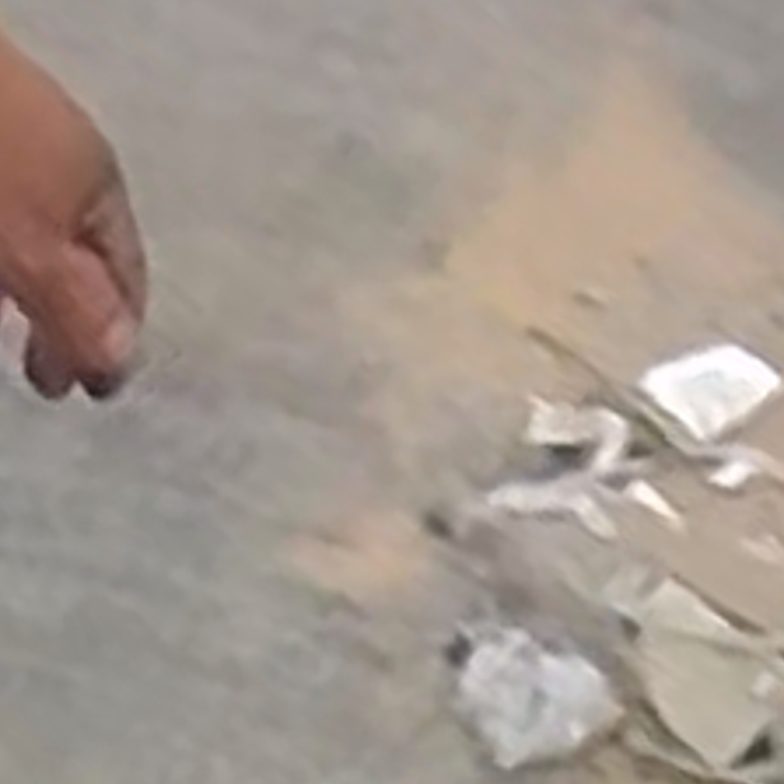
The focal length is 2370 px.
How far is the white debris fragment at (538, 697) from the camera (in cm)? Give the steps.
Edges: (454, 705), (622, 705)
Real size ≈ 10.6 cm
Apparent size = 622 - 454 = 168 px
Depth = focal length · real size / apparent size = 2370 · 10.6 / 168 = 149.5 cm
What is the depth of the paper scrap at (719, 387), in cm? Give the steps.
Edges: (673, 423), (753, 352)
Real size ≈ 7.6 cm
Apparent size = √((753 - 673)² + (423 - 352)²) = 107 px
Depth = focal length · real size / apparent size = 2370 · 7.6 / 107 = 168.3 cm
